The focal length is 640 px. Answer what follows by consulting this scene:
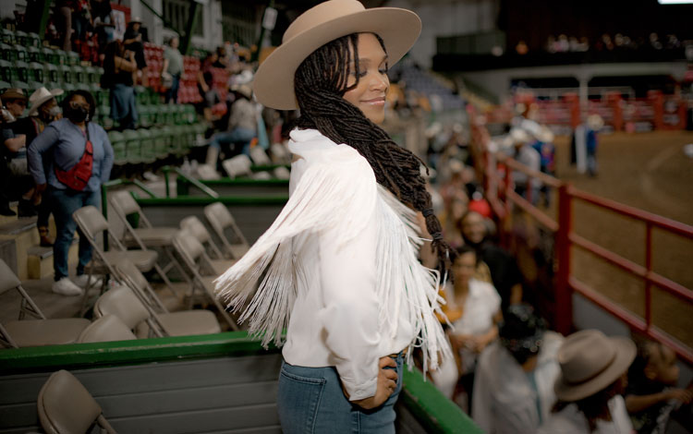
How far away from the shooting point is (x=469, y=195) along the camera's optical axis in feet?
24.3

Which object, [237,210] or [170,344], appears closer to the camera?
[170,344]

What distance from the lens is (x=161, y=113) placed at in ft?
15.0

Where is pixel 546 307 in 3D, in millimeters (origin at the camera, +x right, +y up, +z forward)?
(1684, -766, 5387)

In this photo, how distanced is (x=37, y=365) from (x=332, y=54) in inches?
59.2

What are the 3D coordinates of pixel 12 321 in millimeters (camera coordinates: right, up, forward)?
(-1416, -445, 2713)

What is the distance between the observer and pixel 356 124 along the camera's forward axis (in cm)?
144

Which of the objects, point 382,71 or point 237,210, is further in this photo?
point 237,210

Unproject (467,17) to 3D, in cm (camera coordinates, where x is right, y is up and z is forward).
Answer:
(604, 1002, 3206)

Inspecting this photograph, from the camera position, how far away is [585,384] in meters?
2.36

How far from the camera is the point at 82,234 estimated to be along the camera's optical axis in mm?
3305

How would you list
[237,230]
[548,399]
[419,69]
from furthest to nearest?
[419,69], [237,230], [548,399]

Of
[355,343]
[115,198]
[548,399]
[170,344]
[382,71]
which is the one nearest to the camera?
[355,343]

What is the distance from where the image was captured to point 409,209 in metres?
1.65

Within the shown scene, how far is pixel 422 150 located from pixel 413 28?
49.9 feet

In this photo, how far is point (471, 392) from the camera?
3.28m

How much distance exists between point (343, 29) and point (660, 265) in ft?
20.5

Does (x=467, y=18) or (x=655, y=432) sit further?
(x=467, y=18)

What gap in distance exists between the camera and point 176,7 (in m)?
4.51

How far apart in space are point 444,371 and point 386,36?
1819mm

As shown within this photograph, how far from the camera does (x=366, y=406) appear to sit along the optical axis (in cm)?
133

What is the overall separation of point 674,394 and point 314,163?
2.36m

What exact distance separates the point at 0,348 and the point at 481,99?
3099 cm
